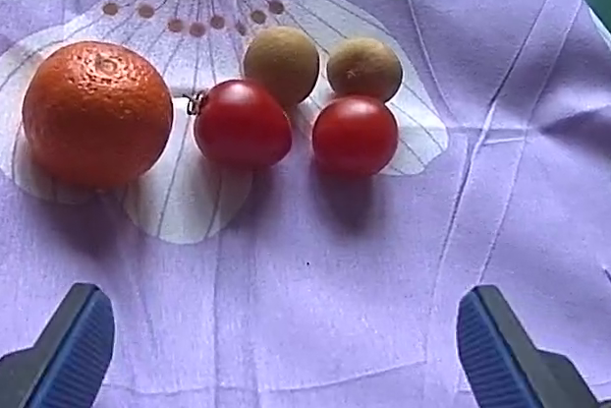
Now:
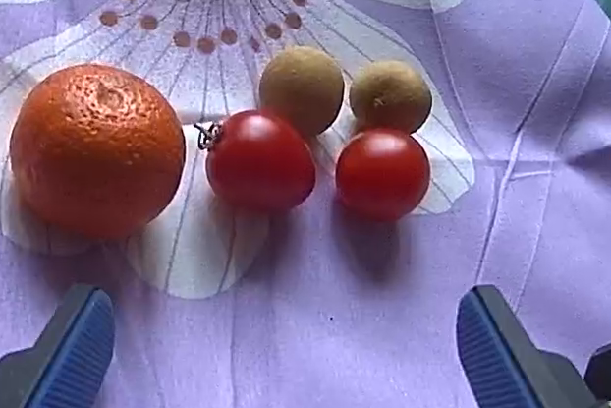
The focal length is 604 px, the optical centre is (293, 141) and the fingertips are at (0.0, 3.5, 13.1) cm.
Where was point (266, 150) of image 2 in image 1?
[247, 114]
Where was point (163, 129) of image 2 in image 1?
[151, 90]
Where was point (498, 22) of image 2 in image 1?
[470, 3]
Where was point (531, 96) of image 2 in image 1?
[504, 70]
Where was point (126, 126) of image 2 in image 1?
[119, 87]
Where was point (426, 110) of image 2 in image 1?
[397, 80]
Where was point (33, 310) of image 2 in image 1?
[39, 246]
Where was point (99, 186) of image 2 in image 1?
[95, 136]
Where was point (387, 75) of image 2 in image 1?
[359, 49]
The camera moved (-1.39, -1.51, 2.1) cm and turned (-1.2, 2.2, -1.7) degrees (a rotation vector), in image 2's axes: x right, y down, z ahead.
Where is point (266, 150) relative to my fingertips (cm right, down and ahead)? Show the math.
Same point in image 1: (247, 114)
Lens distortion: small
Without the rotation = (247, 114) rotated by (1.2, -2.2, 1.7) degrees = (225, 99)
Parallax in y = 99 - 150 = -51 px
Pixels from centre = 99 - 141 = -42 px
Depth = (focal length · move down - pixels from centre · move ahead) / parallax = (604 · (-1.51) - (-42) · 2.1) / (-51) = (-912.04 - (-88.2)) / (-51) = -823.84 / (-51) = 16.2 cm
Right of the camera = (x - centre x) · depth / focal length = (266 - 293) · 16.2 / 604 = -0.7 cm
Down from the camera = (y - centre y) · depth / focal length = (150 - 141) · 16.2 / 604 = 0.2 cm
Offset = (right, down, depth) - fingertips = (-0.7, 0.2, 16.2) - (0.0, 3.5, 13.1) = (-0.7, -3.3, 3.1) cm
Between the fingers? no
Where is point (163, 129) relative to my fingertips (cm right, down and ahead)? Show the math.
Same point in image 1: (151, 90)
Lens distortion: small
Without the rotation = (151, 90) rotated by (1.2, -2.2, 1.7) degrees = (128, 72)
Parallax in y = 72 - 129 = -57 px
Pixels from centre = 72 - 141 = -69 px
Depth = (focal length · move down - pixels from centre · move ahead) / parallax = (604 · (-1.51) - (-69) · 2.1) / (-57) = (-912.04 - (-144.9)) / (-57) = -767.14 / (-57) = 13.5 cm
Right of the camera = (x - centre x) · depth / focal length = (163 - 293) · 13.5 / 604 = -2.9 cm
Down from the camera = (y - centre y) · depth / focal length = (129 - 141) · 13.5 / 604 = -0.3 cm
Offset = (right, down, depth) - fingertips = (-2.9, -0.3, 13.5) - (0.0, 3.5, 13.1) = (-2.9, -3.8, 0.4) cm
Between the fingers? no
